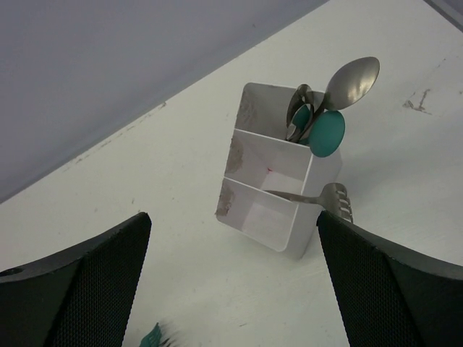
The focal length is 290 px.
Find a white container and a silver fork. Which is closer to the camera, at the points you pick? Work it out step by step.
White container: pixel (264, 162), depth ≈ 36.9 cm
Silver fork: pixel (333, 199), depth ≈ 21.4 cm
Depths: 21.4 < 36.9
Closer to the camera: silver fork
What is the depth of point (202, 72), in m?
0.554
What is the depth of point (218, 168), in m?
0.445
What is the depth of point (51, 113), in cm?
56.1
